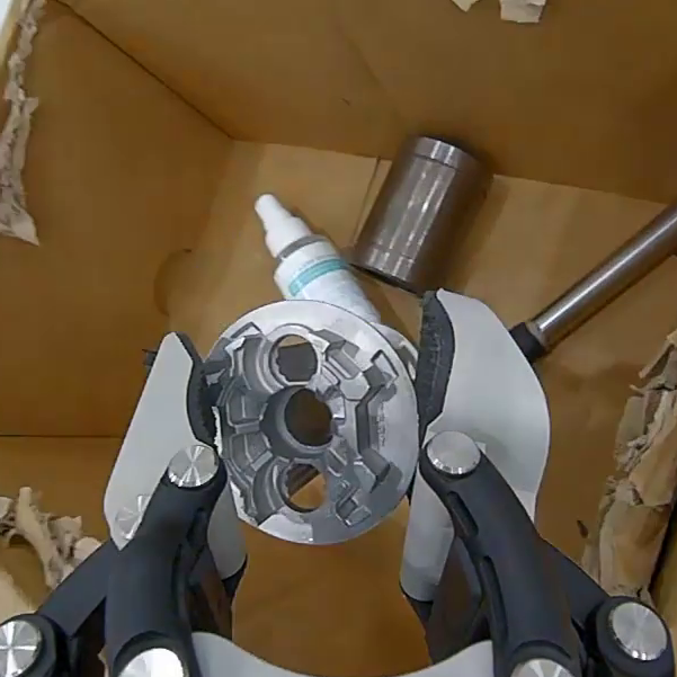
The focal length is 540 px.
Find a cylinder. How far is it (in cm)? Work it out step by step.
Position in the image: (436, 185)
Edges: (387, 282), (455, 146)
Size in pixels = √((455 - 387)² + (282 - 146)²) = 152 px
Physical size ≈ 7.4 cm
Depth = focal length × physical size / size in pixels = 540 × 7.4 / 152 = 26.3 cm
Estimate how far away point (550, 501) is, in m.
0.250
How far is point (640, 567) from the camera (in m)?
0.107
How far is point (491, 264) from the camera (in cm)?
28.7
